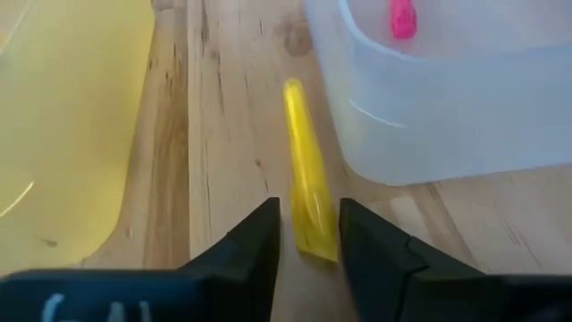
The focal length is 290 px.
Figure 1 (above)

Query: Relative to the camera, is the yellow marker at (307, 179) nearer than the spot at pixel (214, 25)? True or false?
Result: true
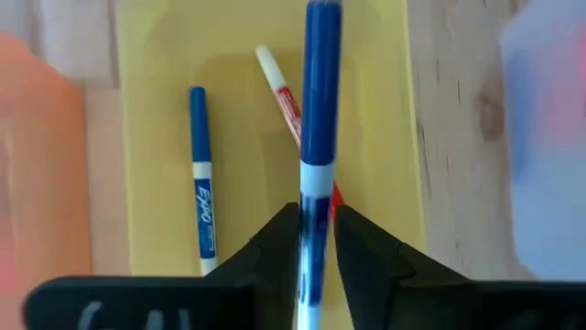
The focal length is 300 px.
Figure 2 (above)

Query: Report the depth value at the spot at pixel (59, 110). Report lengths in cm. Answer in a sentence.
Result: It's 16.5 centimetres away.
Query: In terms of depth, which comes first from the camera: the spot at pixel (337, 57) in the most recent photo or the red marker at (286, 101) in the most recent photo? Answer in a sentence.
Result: It looks like the spot at pixel (337, 57) in the most recent photo is nearer.
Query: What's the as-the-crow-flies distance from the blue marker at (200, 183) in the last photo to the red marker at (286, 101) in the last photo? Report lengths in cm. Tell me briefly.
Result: Straight line: 7.1 centimetres.
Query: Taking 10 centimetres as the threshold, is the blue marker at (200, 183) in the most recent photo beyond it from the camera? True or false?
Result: true
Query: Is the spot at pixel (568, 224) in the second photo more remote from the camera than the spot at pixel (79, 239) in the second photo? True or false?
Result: false
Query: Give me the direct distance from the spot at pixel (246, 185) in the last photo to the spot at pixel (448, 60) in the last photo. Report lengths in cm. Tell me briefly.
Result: Roughly 15.6 centimetres in a straight line.
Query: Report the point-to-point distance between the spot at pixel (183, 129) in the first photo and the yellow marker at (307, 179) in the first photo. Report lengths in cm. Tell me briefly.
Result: Just about 6.3 centimetres.
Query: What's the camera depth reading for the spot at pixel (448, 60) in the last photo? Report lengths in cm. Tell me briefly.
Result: About 19.6 centimetres.
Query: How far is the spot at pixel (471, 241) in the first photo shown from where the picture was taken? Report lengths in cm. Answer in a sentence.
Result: It's about 9.4 centimetres away.
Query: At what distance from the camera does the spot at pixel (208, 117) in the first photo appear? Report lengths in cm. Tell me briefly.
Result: Roughly 13.0 centimetres.
